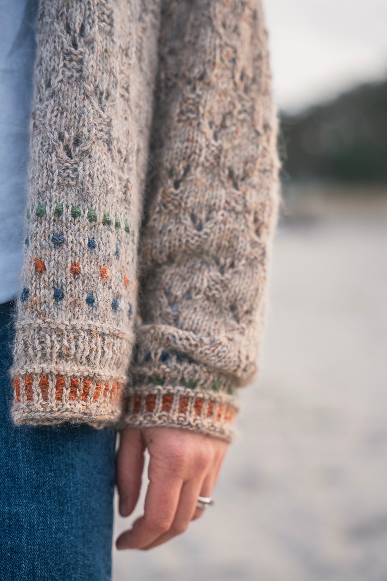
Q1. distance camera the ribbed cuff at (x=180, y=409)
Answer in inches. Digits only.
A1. 22.0

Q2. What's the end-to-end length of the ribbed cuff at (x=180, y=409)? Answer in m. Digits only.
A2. 0.095

